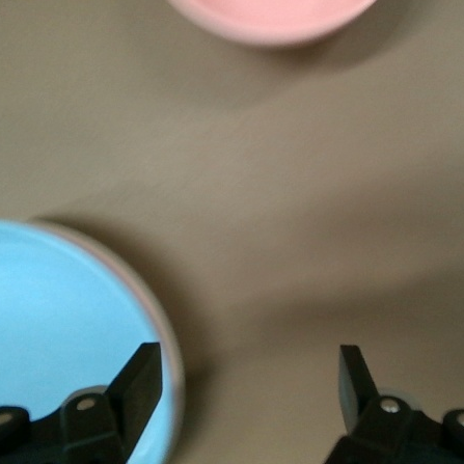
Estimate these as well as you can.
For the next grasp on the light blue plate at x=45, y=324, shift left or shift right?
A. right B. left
B
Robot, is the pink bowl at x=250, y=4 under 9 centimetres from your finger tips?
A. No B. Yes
A
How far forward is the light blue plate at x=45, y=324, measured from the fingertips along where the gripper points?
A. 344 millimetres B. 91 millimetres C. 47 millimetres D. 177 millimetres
B
